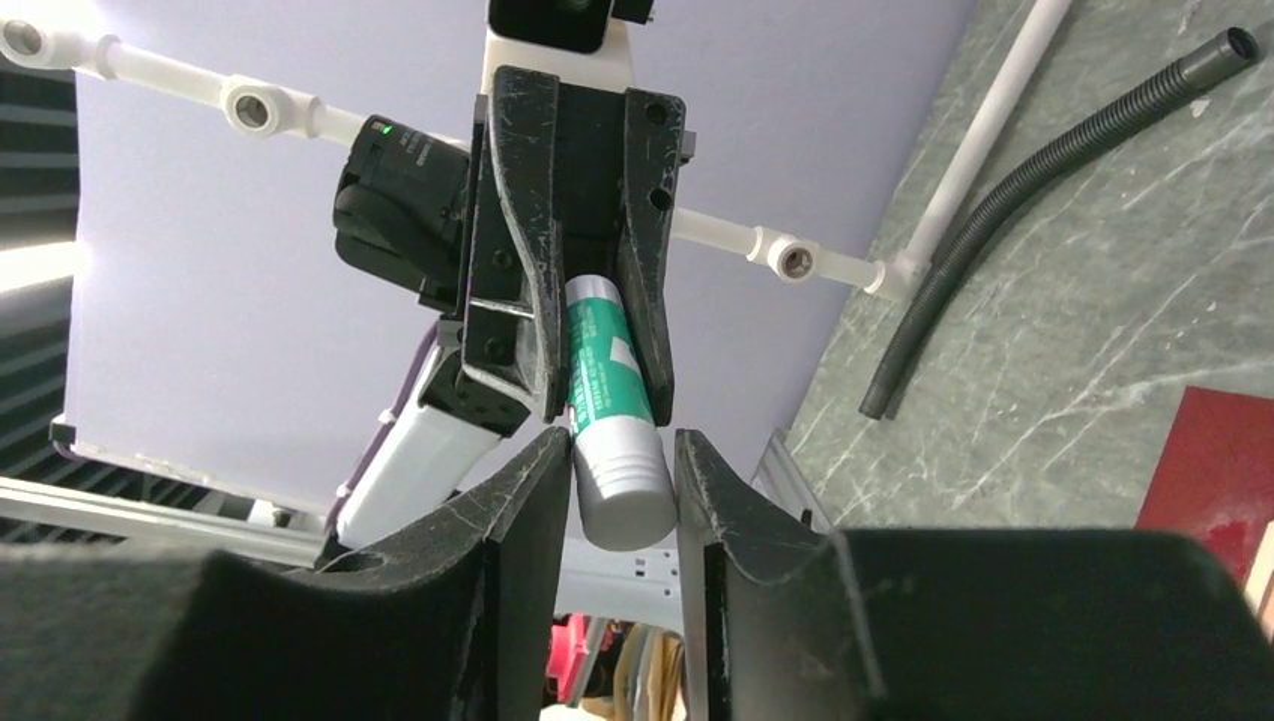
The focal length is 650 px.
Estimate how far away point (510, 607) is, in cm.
8.0
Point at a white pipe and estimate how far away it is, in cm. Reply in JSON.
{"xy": [914, 259], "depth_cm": 62.0}
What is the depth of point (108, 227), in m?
0.743
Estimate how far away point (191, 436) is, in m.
0.850
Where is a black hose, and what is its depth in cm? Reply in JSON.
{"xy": [1228, 53], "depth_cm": 37.4}
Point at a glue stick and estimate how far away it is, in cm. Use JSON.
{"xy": [621, 466], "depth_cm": 13.0}
